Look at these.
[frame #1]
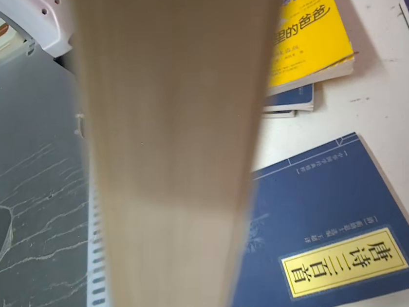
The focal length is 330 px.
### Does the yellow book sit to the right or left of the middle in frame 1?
right

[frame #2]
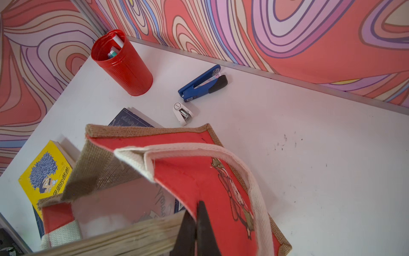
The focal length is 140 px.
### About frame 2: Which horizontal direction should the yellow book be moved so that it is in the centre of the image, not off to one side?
right

